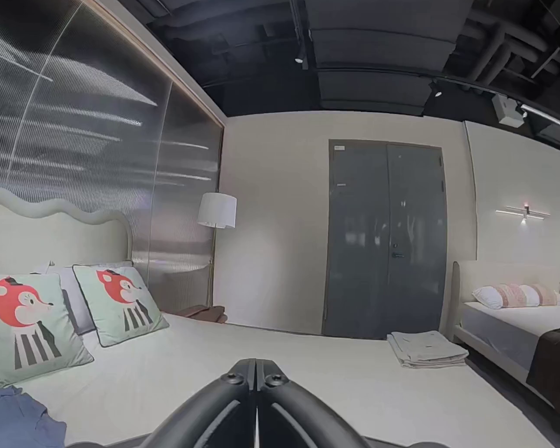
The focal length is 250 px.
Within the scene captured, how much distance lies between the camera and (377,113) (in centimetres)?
285.1

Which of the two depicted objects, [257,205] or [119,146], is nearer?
[119,146]

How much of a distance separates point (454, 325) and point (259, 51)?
429.0cm

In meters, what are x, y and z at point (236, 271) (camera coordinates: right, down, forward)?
(-0.533, 0.572, 2.923)

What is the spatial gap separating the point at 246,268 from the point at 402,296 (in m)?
1.870

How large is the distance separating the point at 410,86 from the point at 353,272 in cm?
221.5

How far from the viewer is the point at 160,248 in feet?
6.439

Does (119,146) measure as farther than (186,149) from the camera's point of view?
No

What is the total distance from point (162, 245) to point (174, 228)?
0.803ft

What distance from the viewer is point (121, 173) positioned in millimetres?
1517

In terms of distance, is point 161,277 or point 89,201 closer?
point 89,201

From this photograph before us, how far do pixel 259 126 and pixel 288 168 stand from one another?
72.9 cm

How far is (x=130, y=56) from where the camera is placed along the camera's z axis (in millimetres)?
1456

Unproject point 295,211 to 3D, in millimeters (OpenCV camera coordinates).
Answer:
(179, -149, 2890)

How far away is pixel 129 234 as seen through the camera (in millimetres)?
1512

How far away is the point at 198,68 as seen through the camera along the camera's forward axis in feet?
10.859

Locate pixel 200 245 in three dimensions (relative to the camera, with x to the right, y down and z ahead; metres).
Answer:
(-0.880, 0.231, 2.632)

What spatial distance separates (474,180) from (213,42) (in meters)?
3.839

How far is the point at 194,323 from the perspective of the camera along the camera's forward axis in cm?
125.0

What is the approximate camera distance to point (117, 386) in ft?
1.662

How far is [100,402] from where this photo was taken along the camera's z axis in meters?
0.410

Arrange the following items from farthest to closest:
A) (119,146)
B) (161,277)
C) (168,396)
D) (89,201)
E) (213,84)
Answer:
(213,84)
(161,277)
(119,146)
(89,201)
(168,396)

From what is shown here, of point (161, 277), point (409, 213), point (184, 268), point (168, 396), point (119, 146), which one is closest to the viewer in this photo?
point (168, 396)
